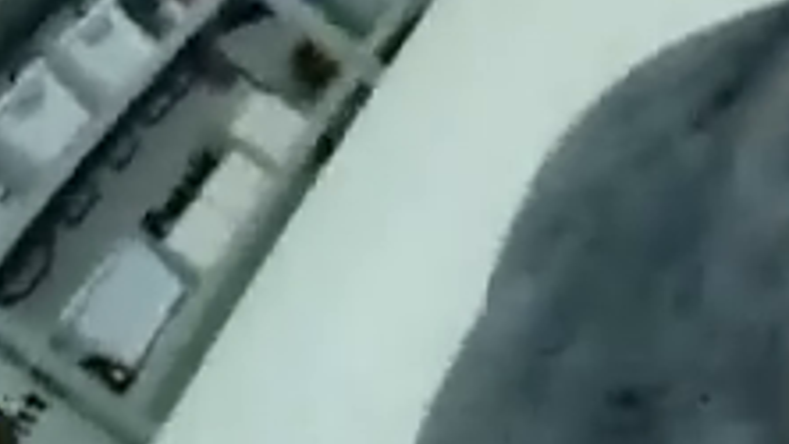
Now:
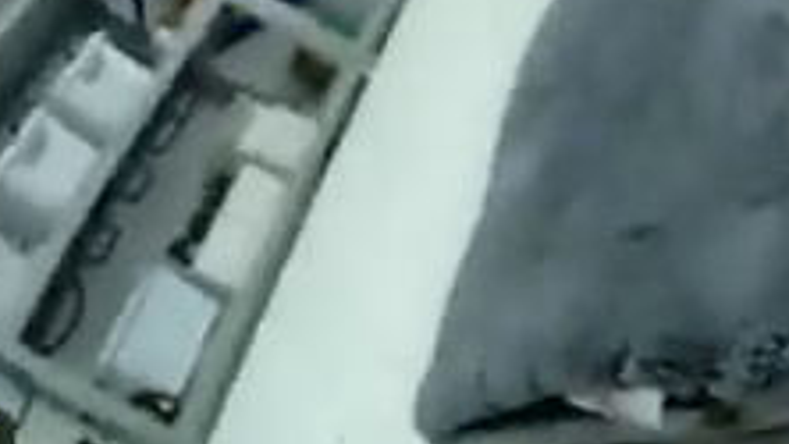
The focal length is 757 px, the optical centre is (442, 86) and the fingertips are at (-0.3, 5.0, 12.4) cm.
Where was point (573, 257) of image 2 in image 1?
[562, 405]
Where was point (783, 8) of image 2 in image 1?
out of view
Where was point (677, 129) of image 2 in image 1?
[677, 305]
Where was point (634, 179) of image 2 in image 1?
[631, 340]
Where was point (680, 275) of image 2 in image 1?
out of view
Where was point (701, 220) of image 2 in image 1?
[686, 403]
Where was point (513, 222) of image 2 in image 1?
[507, 351]
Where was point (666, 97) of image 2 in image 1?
[672, 269]
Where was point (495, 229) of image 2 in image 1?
[489, 352]
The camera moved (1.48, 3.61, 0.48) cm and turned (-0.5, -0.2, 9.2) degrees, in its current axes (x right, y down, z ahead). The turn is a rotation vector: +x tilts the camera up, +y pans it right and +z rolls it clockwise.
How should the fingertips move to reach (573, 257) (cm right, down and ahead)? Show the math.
Match in image 1: (562, 405)
Lens distortion: too large to triangulate
Depth ≈ 17.0 cm
Right of the camera = (x − centre x) × depth ÷ focal length = (573 − 442) × 17.0 ÷ 757 = 2.9 cm
Down from the camera = (y − centre y) × depth ÷ focal length = (257 − 86) × 17.0 ÷ 757 = 3.8 cm
From the fingertips = (right, down, depth) − fingertips = (2.9, 3.8, 17.0) − (-0.3, 5.0, 12.4) = (3.2, -1.2, 4.6) cm
If I closed now, would that point be between the fingertips? no
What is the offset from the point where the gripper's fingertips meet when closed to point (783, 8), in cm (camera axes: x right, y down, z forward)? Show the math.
Match in image 1: out of view, so can't triangulate
Depth ≈ 16.2 cm
Right of the camera ≈ 7.9 cm
Down from the camera ≈ -1.8 cm
From the fingertips = (right, down, depth) − fingertips = (7.9, -1.8, 16.2) − (-0.3, 5.0, 12.4) = (8.2, -6.8, 3.8) cm
If I closed now, would that point be between the fingertips? no
